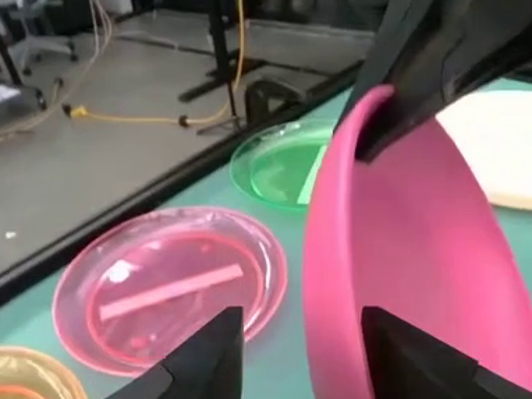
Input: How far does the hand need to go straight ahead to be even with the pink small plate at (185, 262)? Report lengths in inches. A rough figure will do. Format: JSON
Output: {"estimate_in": 8}
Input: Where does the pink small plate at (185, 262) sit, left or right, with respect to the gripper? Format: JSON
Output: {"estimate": "left"}
